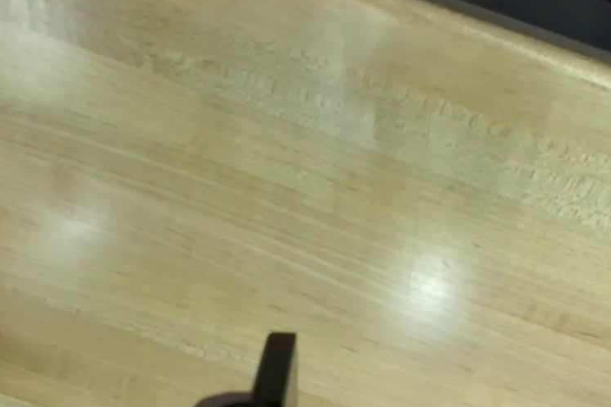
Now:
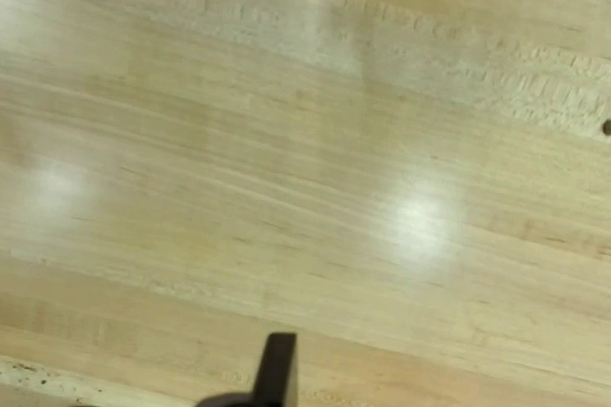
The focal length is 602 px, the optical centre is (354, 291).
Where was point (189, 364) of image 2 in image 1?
out of view
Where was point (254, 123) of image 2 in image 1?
[305, 199]
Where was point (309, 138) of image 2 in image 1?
[356, 217]
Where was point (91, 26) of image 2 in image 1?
[161, 98]
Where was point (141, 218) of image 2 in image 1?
[181, 279]
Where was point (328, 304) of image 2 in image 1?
[355, 377]
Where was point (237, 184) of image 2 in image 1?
[280, 254]
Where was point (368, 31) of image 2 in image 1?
[425, 124]
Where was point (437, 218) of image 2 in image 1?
[473, 304]
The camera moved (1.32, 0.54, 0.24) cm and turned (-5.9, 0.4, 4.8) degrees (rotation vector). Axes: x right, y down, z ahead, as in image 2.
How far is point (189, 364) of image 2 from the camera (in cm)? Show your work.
In image 1: out of view, so can't triangulate
Estimated depth ≈ 33.1 cm
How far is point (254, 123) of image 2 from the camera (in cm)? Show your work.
In image 1: (305, 199)
Lens distortion: small
Without the rotation = (305, 199) rotated by (5.9, -0.4, -4.8) degrees = (289, 139)
Parallax in x = 289 − 254 = 35 px
Pixels from centre = 289 − 354 = -65 px
Depth = (focal length × move right − pixels from centre × move ahead) / parallax = (602 × 1.32 − (-65) × 0.24) / 35 = (794.64 − (-15.6)) / 35 = 810.24 / 35 = 23.1 cm
